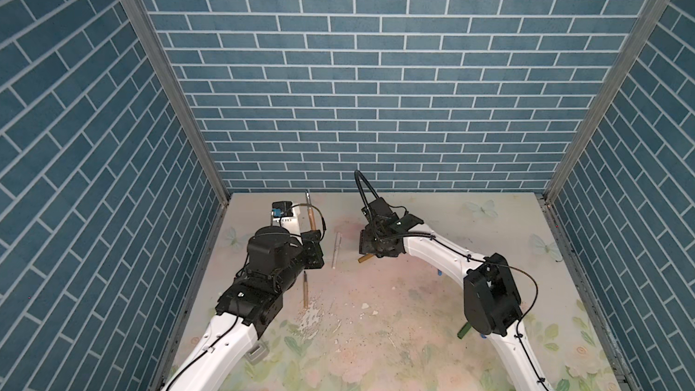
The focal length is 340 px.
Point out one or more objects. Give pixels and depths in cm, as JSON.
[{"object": "green pen cap", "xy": [462, 331], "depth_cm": 91.1}]
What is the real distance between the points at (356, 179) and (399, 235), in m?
0.186
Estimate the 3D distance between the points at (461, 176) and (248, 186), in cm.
76.6
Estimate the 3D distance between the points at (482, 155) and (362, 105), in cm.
43.6
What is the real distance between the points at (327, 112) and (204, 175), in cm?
48.5
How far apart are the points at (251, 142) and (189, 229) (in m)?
0.331
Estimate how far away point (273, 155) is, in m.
1.136
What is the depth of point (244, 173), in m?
1.199
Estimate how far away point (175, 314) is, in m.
0.981
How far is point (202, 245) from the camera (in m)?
1.136
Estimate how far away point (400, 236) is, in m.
0.735
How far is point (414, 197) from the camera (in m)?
1.242
